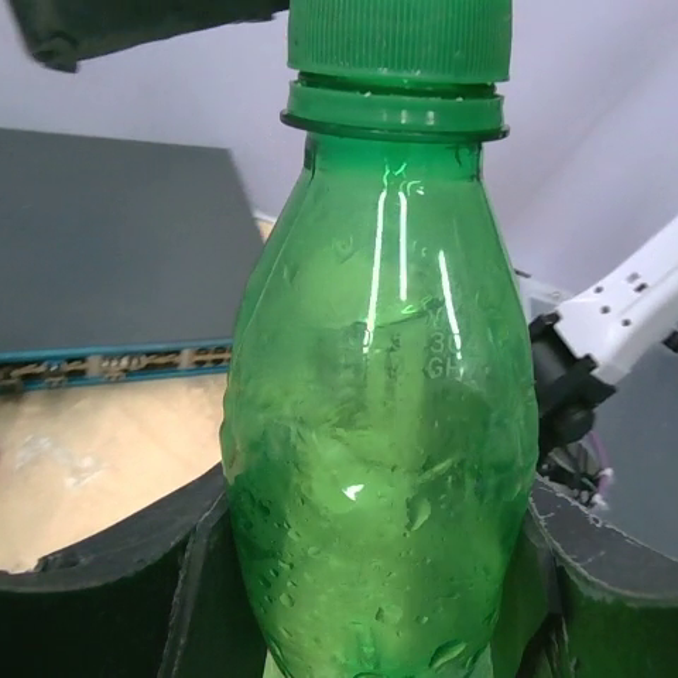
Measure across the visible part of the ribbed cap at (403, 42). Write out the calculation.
True size ≈ 2.8 cm
Opposite edges: (290, 42), (510, 42)
Size in the image = 510 − 290 = 220 px
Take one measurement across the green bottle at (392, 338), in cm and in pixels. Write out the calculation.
True size ≈ 4.3 cm
Opposite edges: (236, 338), (527, 338)
Size in the image = 527 − 236 = 291 px
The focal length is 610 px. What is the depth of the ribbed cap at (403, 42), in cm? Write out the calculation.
Distance = focal length × true size / size in the image = 610 × 2.8 / 220 = 7.8 cm
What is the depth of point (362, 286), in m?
0.080
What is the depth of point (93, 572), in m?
0.067
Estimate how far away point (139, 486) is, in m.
0.433
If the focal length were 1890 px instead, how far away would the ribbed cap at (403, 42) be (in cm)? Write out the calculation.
Distance = focal length × true size / size in the image = 1890 × 2.8 / 220 = 24.1 cm
